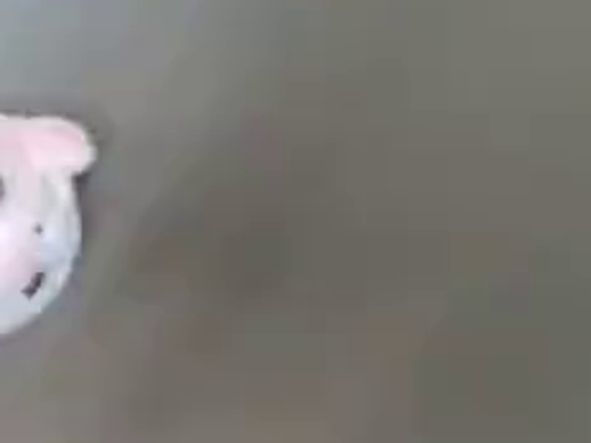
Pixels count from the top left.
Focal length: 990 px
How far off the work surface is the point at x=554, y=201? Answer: Its height is 0.0cm.
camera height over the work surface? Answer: The camera is at 39.3cm.
